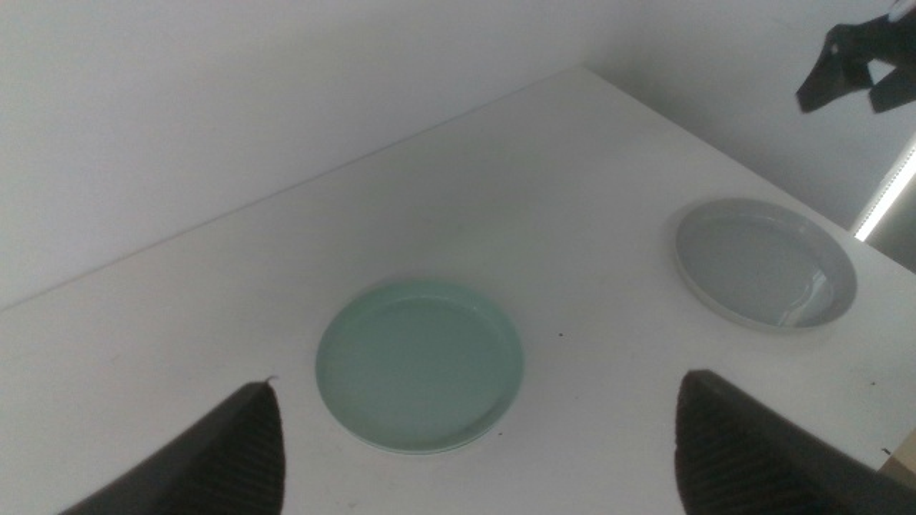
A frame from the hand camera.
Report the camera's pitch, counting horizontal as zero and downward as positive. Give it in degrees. 48
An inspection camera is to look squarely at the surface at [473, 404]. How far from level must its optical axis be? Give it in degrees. 89
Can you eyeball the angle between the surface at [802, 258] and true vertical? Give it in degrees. 89
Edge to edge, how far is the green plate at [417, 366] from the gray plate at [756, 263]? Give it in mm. 199
